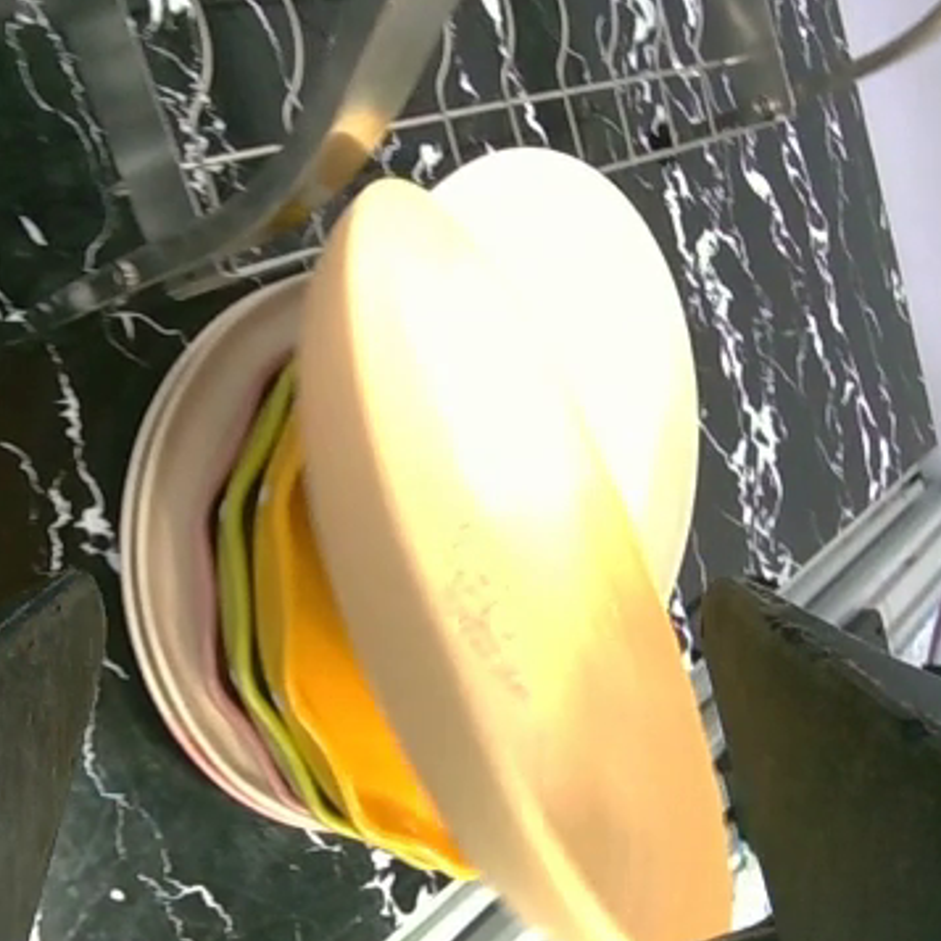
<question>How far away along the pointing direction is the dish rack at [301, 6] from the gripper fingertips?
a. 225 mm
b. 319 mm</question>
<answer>b</answer>
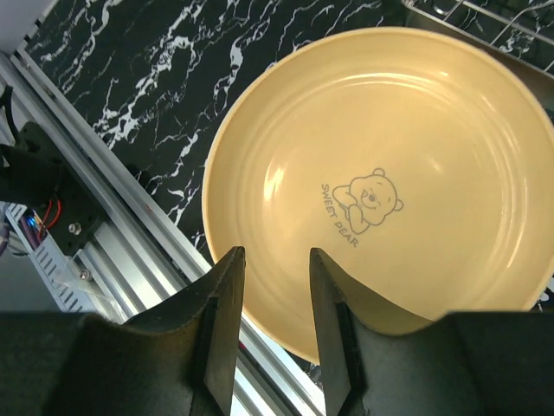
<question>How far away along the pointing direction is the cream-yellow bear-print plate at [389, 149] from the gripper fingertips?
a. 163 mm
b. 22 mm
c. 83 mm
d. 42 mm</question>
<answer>c</answer>
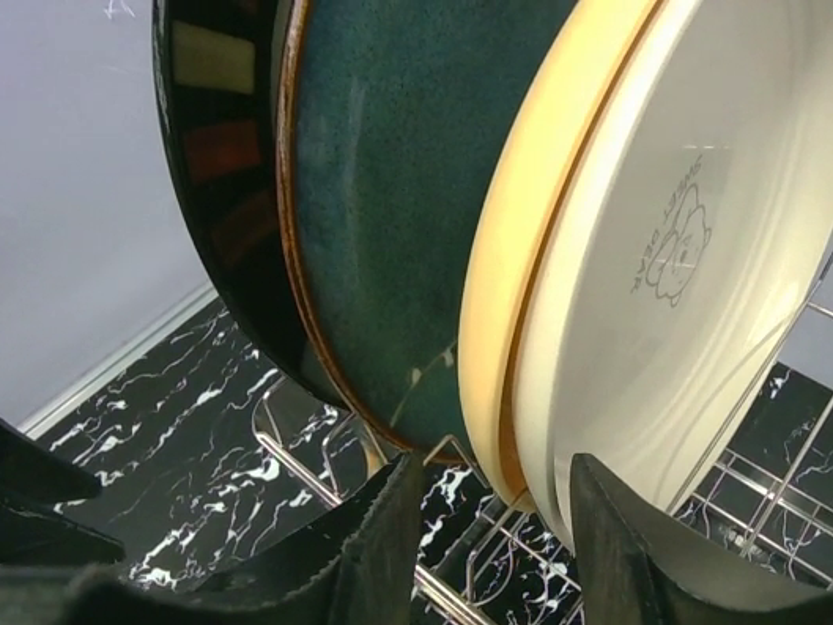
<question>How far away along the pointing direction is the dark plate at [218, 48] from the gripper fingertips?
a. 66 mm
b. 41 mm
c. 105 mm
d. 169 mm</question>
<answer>a</answer>
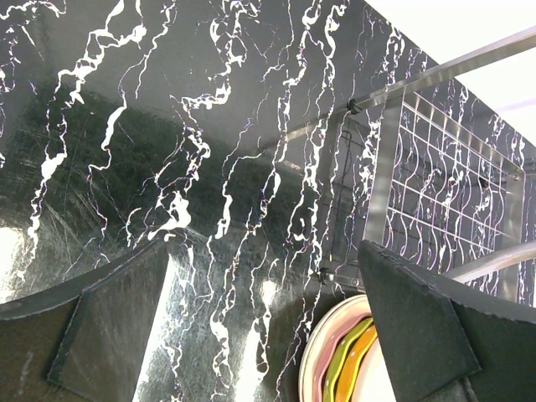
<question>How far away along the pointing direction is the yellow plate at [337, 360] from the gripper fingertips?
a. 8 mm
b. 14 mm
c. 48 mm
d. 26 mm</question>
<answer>d</answer>
